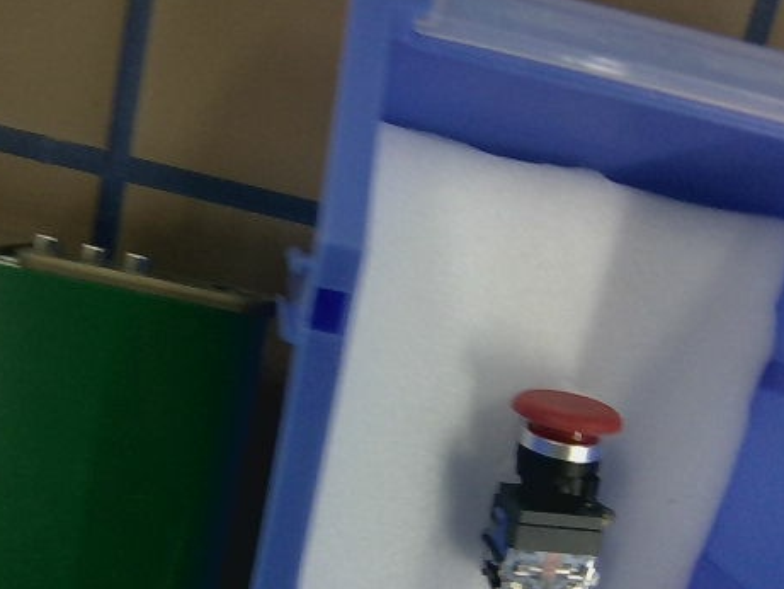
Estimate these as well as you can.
The object referred to as the red button is roughly 39 mm long.
The camera sees the red button at a depth of 281 mm.
The photo places the white foam at a depth of 305 mm.
